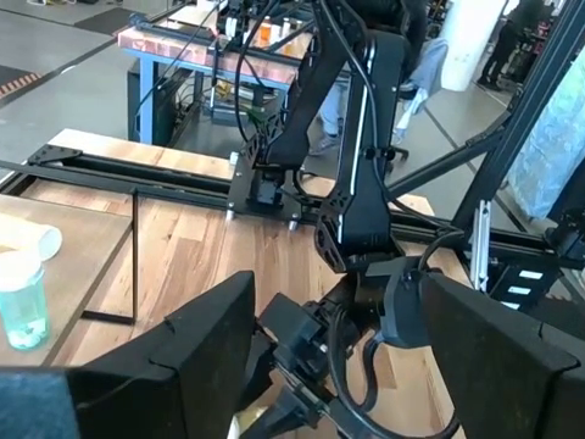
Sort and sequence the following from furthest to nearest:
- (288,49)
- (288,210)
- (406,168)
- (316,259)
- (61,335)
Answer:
(406,168) → (288,49) → (288,210) → (316,259) → (61,335)

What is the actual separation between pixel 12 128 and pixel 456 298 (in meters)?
2.902

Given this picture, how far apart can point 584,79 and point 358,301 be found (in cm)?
324.5

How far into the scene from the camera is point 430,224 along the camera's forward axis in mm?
745

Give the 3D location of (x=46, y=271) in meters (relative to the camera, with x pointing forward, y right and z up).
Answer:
(0.305, -0.185, -0.039)

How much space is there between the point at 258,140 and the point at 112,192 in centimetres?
25.0

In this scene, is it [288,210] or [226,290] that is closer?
[226,290]

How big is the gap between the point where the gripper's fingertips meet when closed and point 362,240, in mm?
273

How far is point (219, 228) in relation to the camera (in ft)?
2.082

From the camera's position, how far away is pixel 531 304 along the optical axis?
2.588 ft

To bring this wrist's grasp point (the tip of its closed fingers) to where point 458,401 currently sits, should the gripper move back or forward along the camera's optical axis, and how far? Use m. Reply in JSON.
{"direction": "back", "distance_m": 0.024}

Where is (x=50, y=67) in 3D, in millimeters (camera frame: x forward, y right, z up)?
(3240, -1937, 1217)

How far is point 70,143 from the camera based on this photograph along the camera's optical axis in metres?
0.744

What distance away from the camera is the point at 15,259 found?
0.233 metres

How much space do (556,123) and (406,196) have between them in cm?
275.1

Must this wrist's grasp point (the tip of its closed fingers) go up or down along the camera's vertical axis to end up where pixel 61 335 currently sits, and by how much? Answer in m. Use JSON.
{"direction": "down", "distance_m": 0.058}

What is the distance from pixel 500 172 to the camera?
630mm

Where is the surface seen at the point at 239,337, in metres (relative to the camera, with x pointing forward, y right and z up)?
(0.087, -0.012, -0.026)

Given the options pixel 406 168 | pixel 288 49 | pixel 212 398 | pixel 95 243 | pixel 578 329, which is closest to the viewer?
pixel 212 398

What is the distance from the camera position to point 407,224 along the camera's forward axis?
0.734m

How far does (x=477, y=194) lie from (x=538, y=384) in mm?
665

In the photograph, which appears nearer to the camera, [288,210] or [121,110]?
[288,210]

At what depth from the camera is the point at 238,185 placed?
2.303ft

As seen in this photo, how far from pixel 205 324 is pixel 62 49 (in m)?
4.408

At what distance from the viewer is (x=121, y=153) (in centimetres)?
75.3

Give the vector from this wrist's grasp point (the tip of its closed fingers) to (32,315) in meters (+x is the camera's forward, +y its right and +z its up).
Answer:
(0.135, -0.172, -0.038)

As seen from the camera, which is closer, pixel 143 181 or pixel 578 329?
pixel 143 181
